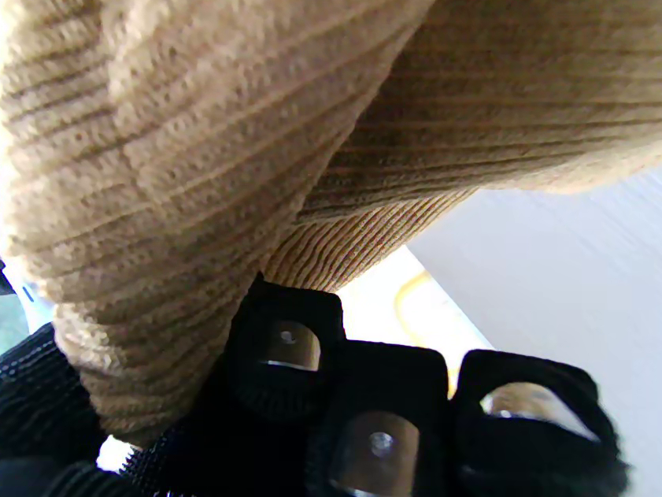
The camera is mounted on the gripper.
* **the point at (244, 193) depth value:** 8 centimeters
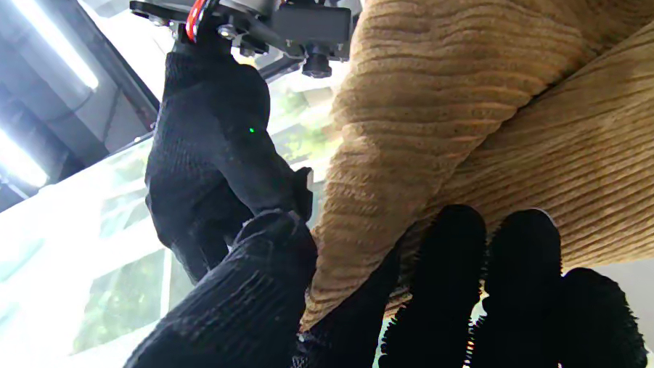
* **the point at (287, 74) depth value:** 121 centimeters
